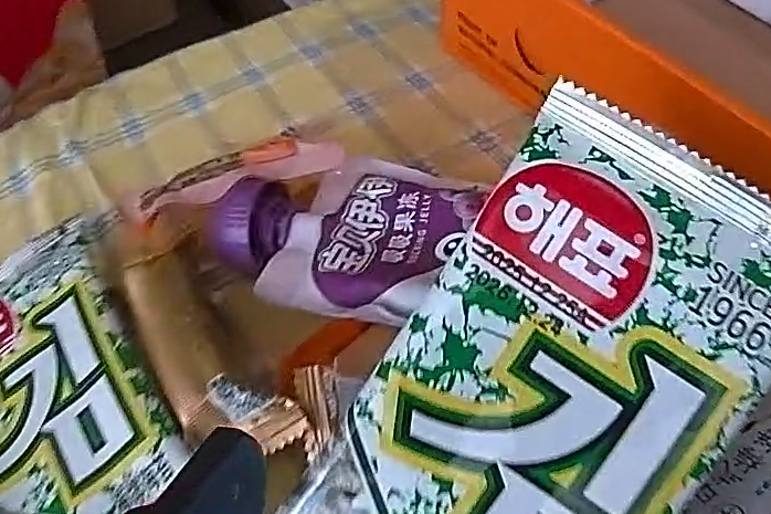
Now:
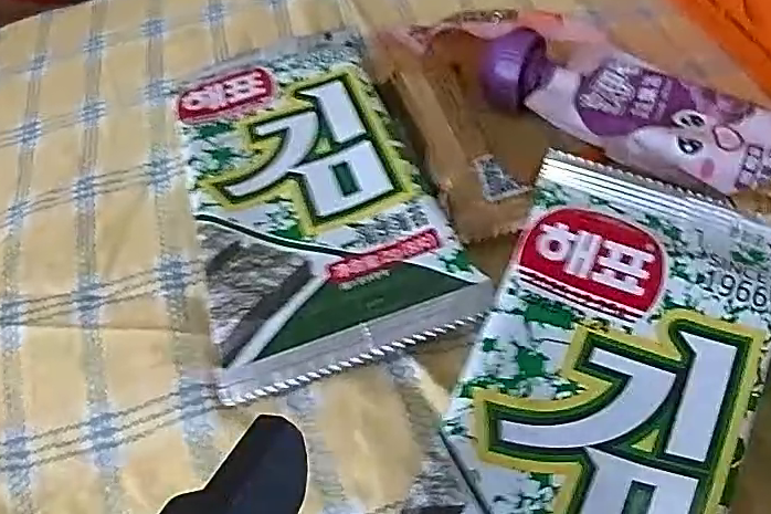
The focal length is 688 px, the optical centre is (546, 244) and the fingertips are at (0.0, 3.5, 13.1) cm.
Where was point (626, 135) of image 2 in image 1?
[374, 300]
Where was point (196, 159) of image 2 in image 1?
out of view
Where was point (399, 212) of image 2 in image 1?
[145, 465]
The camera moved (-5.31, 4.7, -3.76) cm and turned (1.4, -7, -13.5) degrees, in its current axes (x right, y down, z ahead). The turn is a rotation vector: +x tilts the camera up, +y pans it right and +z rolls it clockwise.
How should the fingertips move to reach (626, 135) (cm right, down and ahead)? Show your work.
Same point in image 1: (374, 300)
Lens distortion: small
With the camera's turn undone = (374, 300) rotated by (-1.4, 7, 13.5) degrees = (450, 284)
Parallax in x = 450 − 626 = -176 px
Pixels from centre = 450 − 546 = -96 px
Depth = (focal length × move right − pixels from centre × move ahead) ÷ parallax = (688 × (-5.31) − (-96) × (-3.76)) ÷ (-176) = (-3653.28 − 360.96) ÷ (-176) = -4014.24 ÷ (-176) = 22.8 cm
Right of the camera = (x − centre x) × depth ÷ focal length = (626 − 546) × 22.8 ÷ 688 = 2.7 cm
Down from the camera = (y − centre y) × depth ÷ focal length = (135 − 244) × 22.8 ÷ 688 = -3.6 cm
From the fingertips = (right, down, depth) − fingertips = (2.7, -3.6, 22.8) − (0.0, 3.5, 13.1) = (2.7, -7.1, 9.7) cm
Would closing now pinch that exact spot? no
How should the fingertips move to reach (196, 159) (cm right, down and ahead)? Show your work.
Same point in image 1: out of view, so can't triangulate
Estimated depth ≈ 20.2 cm
Right of the camera ≈ -11.4 cm
Down from the camera ≈ -2.8 cm
From the fingertips = (right, down, depth) − fingertips = (-11.4, -2.8, 20.2) − (0.0, 3.5, 13.1) = (-11.4, -6.3, 7.1) cm
Would closing now pinch that exact spot? no
